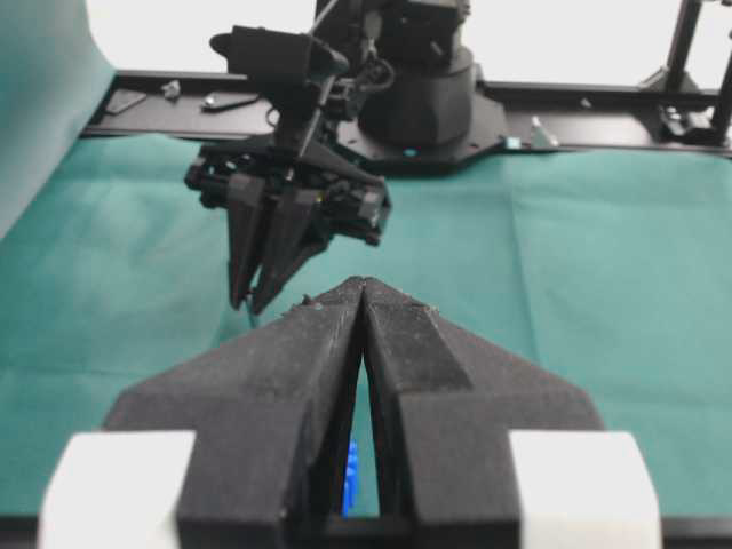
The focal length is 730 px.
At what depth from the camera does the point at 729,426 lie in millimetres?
449

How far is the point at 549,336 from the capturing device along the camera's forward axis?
0.507m

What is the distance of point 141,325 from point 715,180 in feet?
1.721

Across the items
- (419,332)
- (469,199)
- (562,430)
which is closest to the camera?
(562,430)

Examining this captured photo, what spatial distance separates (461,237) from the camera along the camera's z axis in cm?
60.1

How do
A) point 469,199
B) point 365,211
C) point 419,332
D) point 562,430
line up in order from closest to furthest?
1. point 562,430
2. point 419,332
3. point 365,211
4. point 469,199

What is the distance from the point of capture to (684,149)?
72.1cm

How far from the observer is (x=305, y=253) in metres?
0.434

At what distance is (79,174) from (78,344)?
239 millimetres

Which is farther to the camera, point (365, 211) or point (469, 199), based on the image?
point (469, 199)

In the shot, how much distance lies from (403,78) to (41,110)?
33.8 cm

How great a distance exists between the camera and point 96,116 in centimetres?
76.8

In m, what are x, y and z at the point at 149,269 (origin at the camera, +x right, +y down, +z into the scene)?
(-0.161, 0.000, 0.574)

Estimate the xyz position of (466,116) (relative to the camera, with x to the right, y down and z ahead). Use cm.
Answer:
(11.1, -15.0, 71.2)

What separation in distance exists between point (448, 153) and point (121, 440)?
65.1cm

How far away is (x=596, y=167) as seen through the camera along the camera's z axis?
2.260ft

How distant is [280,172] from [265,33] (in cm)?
8.1

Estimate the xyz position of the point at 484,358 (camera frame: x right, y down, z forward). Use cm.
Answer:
(1.3, 0.9, 7.3)

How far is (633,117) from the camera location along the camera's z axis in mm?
783

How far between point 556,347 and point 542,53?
0.514 meters

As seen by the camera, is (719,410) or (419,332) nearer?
(419,332)

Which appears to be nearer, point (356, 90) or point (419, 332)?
point (419, 332)

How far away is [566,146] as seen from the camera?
0.724 meters
